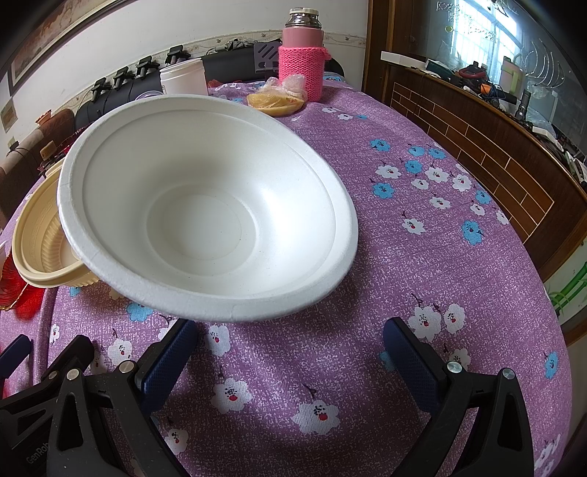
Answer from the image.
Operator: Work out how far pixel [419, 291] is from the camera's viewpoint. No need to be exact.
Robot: 5 in
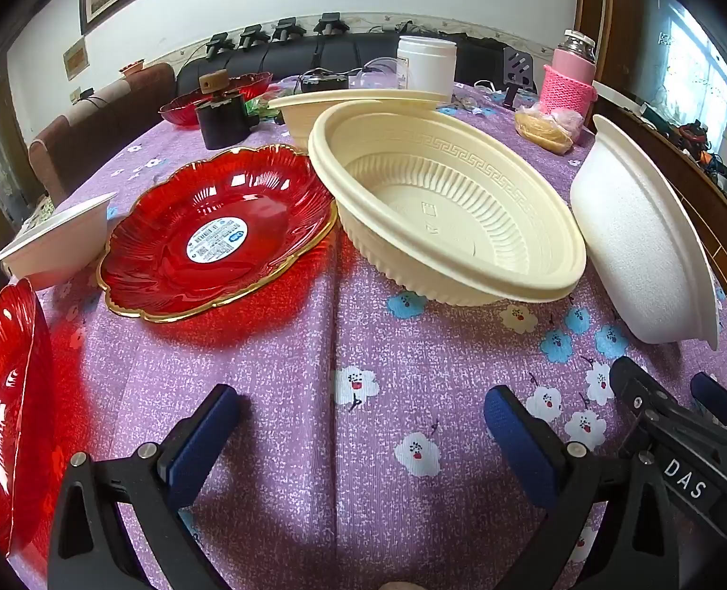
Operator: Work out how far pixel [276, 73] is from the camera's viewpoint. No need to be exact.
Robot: 39 in
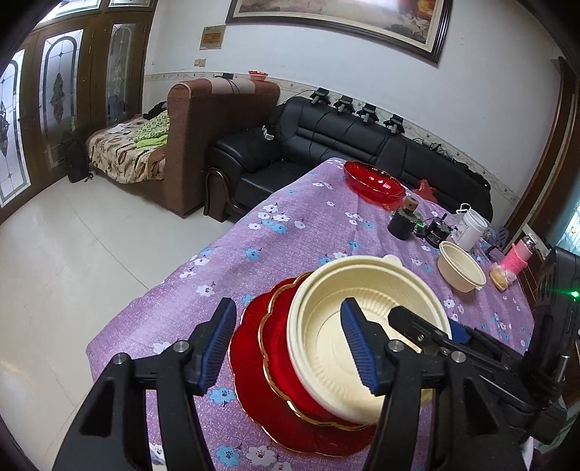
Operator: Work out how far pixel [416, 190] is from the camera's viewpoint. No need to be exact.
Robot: 45 in
